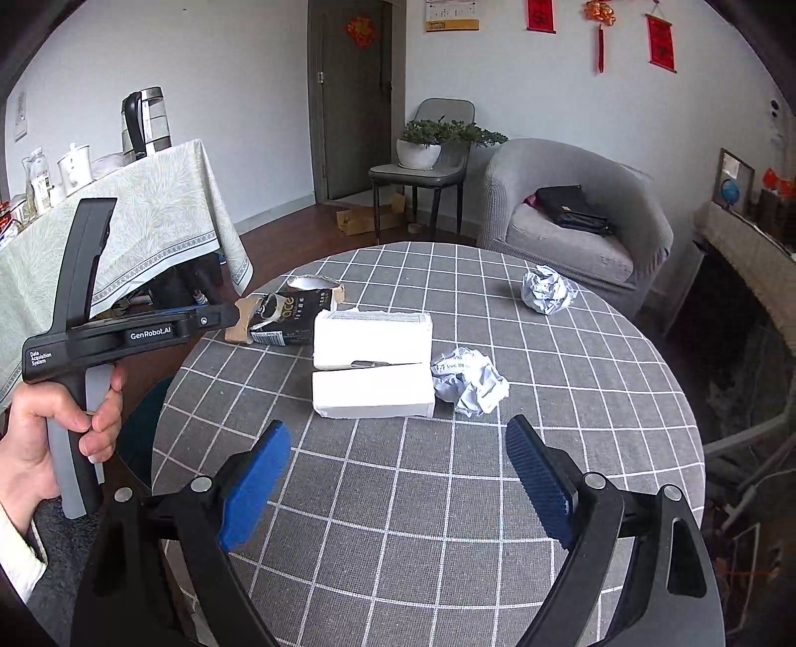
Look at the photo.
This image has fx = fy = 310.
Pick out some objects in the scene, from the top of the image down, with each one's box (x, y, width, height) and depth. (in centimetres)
grey chair: [369, 98, 106, 144], 132.2 cm
potted green plant: [397, 116, 110, 54], 124.1 cm
grey chair: [478, 139, 195, 179], 81.8 cm
black leather bag: [526, 185, 85, 51], 101.8 cm
brown cardboard box: [336, 194, 70, 42], 171.7 cm
crumpled white paper: [521, 265, 58, 50], 27.7 cm
white cardboard box: [313, 311, 119, 59], 19.1 cm
crumpled white paper: [431, 347, 78, 71], 17.9 cm
white cardboard box: [312, 360, 123, 59], 18.1 cm

